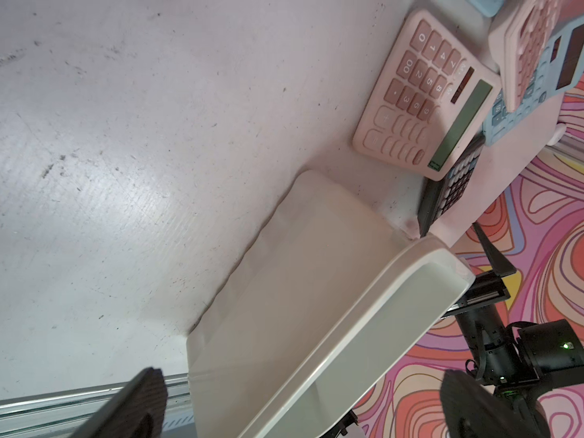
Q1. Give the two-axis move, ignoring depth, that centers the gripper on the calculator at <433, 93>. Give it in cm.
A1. right by 11.6 and up by 8.5

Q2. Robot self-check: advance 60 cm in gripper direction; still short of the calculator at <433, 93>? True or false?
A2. false

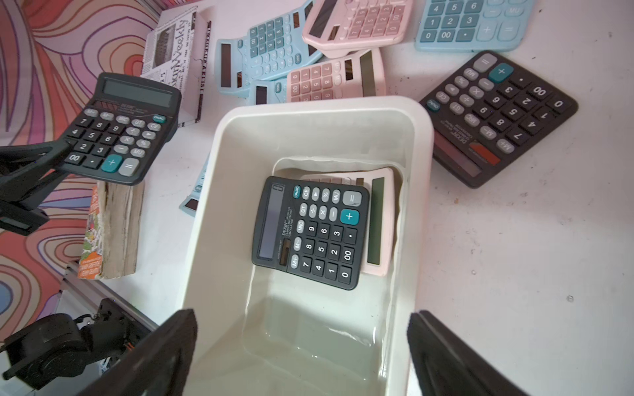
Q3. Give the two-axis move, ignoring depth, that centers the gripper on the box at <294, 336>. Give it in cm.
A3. left by 1.9 and down by 22.0

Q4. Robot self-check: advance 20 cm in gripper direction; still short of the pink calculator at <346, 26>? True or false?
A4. true

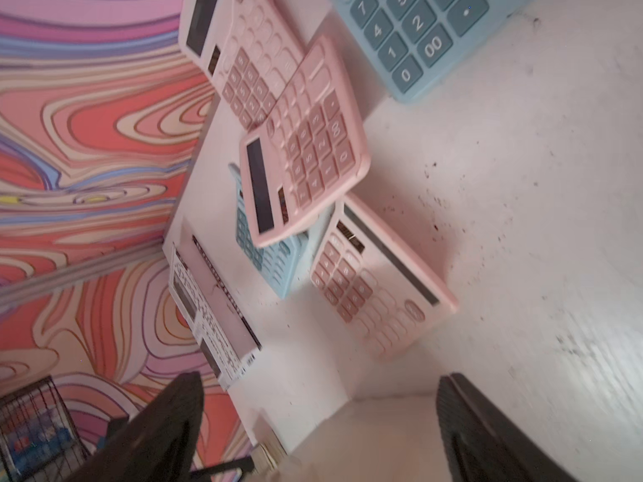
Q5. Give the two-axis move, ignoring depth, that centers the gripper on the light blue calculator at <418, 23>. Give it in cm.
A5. right by 5.6 and up by 11.7

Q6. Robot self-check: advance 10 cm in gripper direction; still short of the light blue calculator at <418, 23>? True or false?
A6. true

